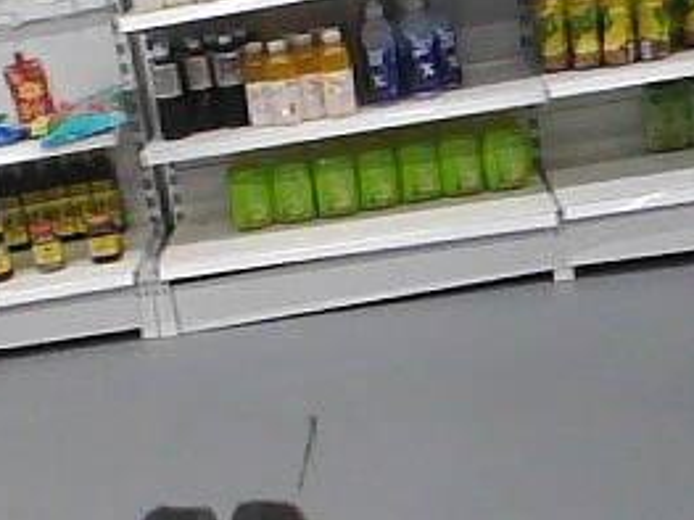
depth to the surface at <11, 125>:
301 cm
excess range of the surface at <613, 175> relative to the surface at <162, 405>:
48 cm
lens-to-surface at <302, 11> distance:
304 cm
